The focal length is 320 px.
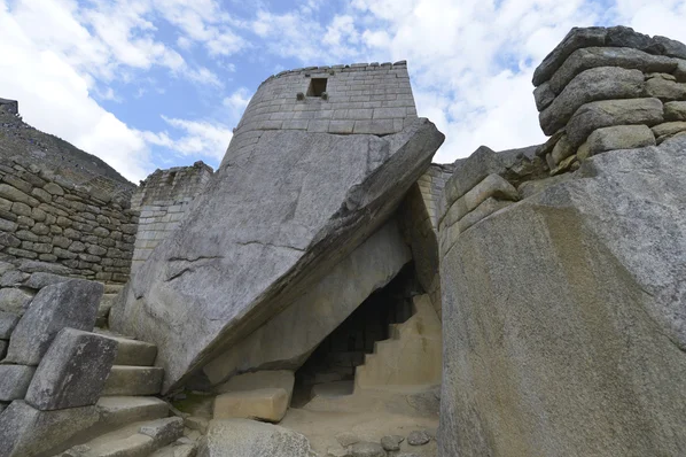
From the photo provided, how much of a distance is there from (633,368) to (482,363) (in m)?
0.79

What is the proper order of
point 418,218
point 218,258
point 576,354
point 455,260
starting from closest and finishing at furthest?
1. point 576,354
2. point 455,260
3. point 218,258
4. point 418,218

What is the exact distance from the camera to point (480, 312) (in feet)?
6.01

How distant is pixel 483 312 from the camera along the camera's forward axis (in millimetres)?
1803

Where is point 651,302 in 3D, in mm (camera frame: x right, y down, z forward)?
(1037, 249, 1084)

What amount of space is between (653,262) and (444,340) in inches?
56.1

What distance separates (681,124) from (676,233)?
672 mm

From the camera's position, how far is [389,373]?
164 inches

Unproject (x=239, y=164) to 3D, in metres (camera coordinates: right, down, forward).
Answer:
(-1.41, -0.86, 4.36)

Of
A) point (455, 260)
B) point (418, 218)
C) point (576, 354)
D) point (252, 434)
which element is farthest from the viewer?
point (418, 218)

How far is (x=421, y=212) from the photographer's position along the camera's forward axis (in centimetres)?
479

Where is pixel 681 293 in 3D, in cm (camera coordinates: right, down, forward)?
(109, 21, 104)

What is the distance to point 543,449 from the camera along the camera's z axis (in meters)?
1.39

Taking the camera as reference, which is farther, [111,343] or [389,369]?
[389,369]

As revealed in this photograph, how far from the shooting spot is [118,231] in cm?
583

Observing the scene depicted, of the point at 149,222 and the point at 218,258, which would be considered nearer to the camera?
the point at 218,258

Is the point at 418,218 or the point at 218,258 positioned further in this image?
the point at 418,218

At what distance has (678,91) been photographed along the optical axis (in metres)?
1.60

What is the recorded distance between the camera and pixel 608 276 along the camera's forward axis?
47.2 inches

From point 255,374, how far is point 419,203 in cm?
319

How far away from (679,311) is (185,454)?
2.92 metres

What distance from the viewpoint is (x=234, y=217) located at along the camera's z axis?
376 cm

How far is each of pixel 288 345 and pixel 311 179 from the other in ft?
6.71
